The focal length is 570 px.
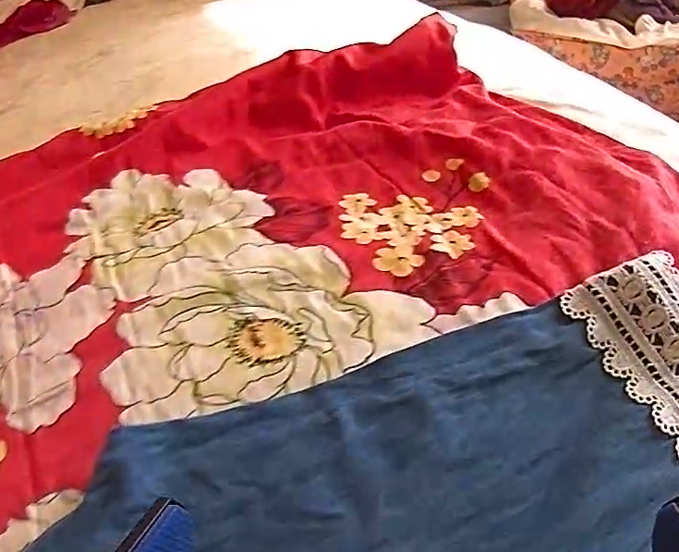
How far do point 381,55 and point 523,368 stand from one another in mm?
371

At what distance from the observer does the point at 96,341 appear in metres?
0.309

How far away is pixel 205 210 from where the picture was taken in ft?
1.324

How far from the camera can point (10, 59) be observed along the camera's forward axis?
1.143 m

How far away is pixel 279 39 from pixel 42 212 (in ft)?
1.696

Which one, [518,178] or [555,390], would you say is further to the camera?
[518,178]

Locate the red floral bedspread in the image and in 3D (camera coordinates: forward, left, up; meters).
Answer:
[514,187], at (0.388, -0.122, 0.065)

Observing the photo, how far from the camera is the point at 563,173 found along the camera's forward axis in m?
0.382

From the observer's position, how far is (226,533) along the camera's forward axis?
0.675 ft

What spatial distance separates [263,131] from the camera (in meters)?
0.489

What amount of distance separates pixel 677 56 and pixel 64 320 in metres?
1.527

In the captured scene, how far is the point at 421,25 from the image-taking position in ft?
1.739

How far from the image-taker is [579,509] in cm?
19.8

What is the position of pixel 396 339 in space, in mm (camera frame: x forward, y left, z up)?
(292, -29, -33)

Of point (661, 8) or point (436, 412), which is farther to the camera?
point (661, 8)

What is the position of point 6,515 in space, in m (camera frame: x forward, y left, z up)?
(0.229, 0.170, -0.110)

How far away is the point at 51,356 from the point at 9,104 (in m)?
0.730
